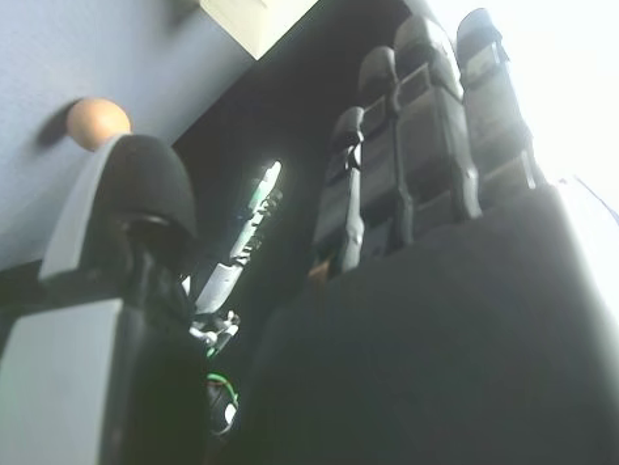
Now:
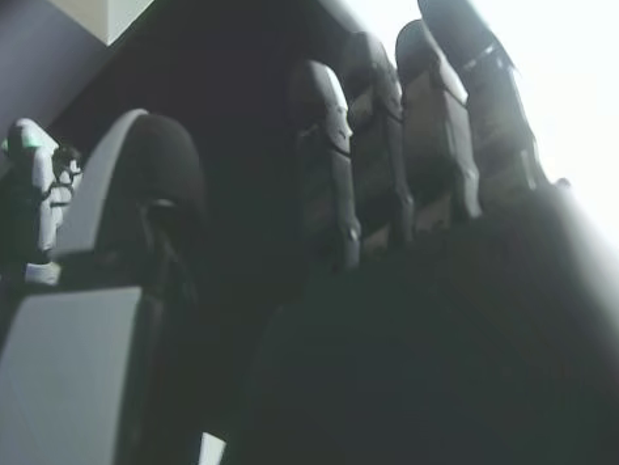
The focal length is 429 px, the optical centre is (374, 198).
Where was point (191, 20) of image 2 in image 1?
[308, 47]
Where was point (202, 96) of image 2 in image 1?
[310, 115]
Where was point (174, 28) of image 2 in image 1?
[293, 54]
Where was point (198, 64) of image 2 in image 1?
[310, 86]
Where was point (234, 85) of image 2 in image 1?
[340, 106]
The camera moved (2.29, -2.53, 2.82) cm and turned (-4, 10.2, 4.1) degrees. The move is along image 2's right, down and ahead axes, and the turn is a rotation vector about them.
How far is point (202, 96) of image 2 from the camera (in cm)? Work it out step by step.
Match in image 1: (310, 115)
Lens distortion: small
Without the rotation = (310, 115) rotated by (4, -10.2, -4.1) degrees = (220, 87)
Shift in x = 220 - 202 = 18 px
Pixels from centre = 220 - 374 = -154 px
Depth = (focal length * move right - pixels from centre * move ahead) / shift = (429 * 2.29 - (-154) * 2.82) / 18 = (982.41 - (-434.28)) / 18 = 1416.69 / 18 = 78.7 cm
